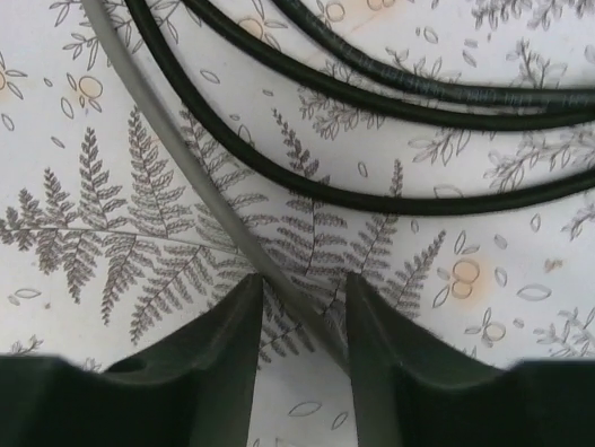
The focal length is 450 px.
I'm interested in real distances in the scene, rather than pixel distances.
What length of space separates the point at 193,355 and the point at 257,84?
93 mm

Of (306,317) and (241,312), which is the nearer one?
(241,312)

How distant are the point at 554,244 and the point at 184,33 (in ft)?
0.457

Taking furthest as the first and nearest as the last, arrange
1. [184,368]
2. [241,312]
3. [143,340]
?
[143,340] → [241,312] → [184,368]

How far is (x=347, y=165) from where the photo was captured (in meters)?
0.145

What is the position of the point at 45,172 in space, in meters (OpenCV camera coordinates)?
(-0.087, -0.018, 0.154)

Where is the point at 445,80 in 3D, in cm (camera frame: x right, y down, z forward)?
(4.7, -4.5, 13.9)

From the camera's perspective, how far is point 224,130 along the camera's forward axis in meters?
0.143

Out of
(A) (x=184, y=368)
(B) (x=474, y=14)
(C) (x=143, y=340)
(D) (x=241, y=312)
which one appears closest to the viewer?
(A) (x=184, y=368)

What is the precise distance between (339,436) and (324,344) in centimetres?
3.7

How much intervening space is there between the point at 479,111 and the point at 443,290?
6.0 centimetres

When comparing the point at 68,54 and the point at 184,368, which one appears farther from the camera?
the point at 68,54

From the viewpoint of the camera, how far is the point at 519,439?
0.107ft

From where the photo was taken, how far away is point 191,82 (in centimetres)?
14.3

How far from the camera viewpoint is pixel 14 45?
147 millimetres

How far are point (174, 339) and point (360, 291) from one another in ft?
0.173

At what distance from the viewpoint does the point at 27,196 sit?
0.510ft

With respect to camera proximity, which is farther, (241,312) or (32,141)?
(32,141)

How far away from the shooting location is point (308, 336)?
0.513 ft

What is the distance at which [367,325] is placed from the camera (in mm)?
97

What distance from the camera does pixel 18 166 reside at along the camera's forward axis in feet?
0.505

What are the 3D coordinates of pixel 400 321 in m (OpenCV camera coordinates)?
(0.023, 0.022, 0.100)

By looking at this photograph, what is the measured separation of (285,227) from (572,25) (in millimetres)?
110
